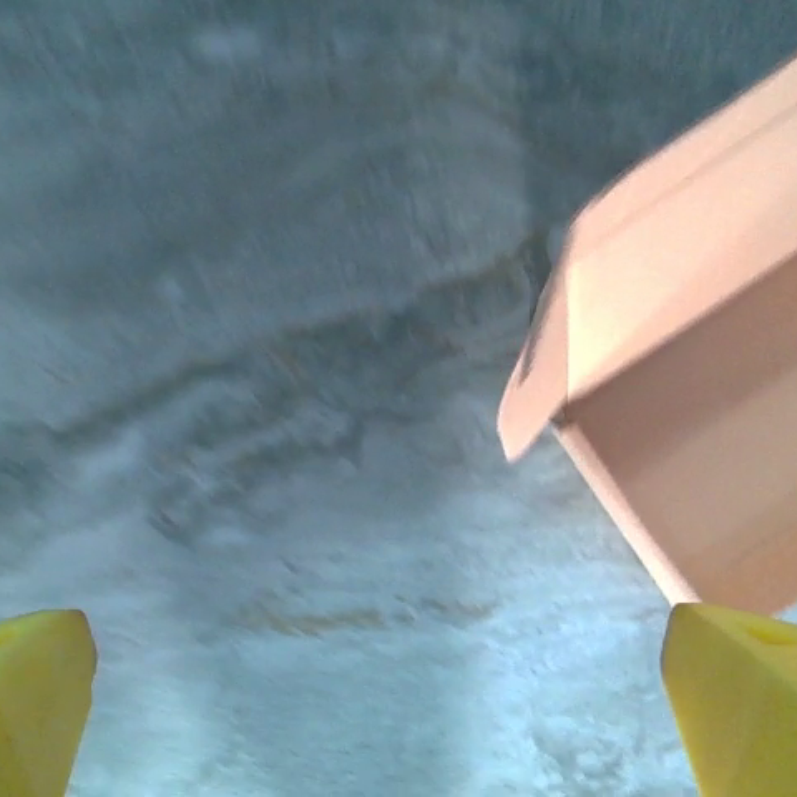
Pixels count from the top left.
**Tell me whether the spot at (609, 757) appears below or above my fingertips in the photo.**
below

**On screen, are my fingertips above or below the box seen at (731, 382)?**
below

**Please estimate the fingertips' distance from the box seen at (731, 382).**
approximately 250 millimeters

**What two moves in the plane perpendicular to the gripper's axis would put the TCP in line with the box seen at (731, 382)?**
156 millimeters to the right / 43 millimeters down

